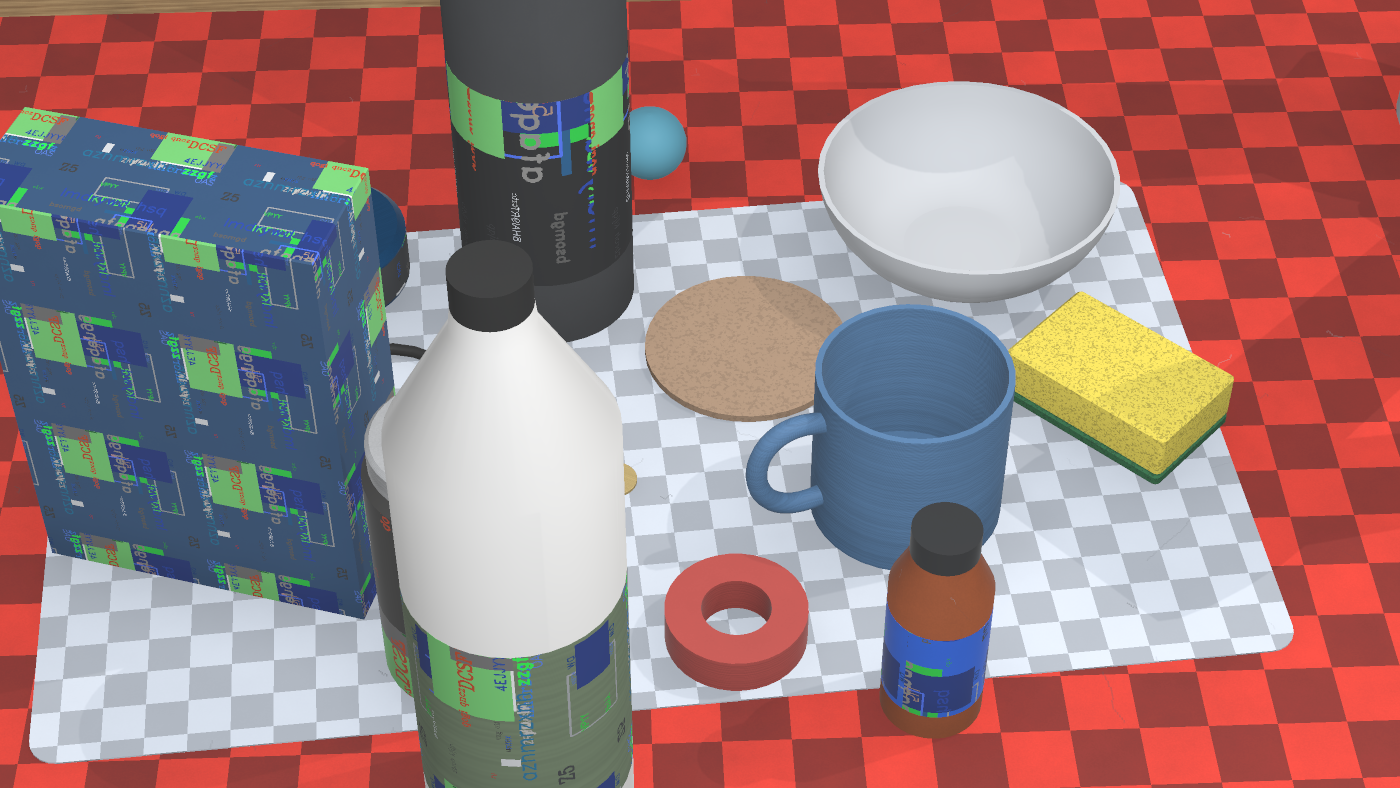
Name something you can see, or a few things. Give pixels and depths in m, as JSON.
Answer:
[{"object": "bowl", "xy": [968, 189], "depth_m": 1.371}, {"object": "mug", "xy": [904, 397], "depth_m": 1.227}]

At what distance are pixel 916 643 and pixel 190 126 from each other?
1.884 ft

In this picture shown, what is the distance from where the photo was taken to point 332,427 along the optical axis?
107.4 centimetres

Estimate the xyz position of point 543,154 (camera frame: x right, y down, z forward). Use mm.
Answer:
(-75, -114, 1206)

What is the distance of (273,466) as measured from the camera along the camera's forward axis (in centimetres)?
110.3

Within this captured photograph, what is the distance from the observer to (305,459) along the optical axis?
3.589 feet

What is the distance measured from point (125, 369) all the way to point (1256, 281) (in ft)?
1.943

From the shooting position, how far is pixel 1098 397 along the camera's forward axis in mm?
1220

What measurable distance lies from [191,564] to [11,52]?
0.442m

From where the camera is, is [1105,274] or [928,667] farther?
[1105,274]

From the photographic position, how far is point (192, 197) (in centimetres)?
103.8

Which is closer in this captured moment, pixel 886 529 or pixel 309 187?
pixel 309 187

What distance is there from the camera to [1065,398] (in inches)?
48.54

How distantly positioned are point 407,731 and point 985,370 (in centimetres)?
31.5

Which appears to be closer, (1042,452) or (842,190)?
(1042,452)

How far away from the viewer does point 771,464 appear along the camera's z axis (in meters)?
1.233

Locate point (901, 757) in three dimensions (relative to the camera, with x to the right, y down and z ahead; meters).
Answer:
(0.088, 0.159, 1.108)

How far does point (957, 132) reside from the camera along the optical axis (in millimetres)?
1372
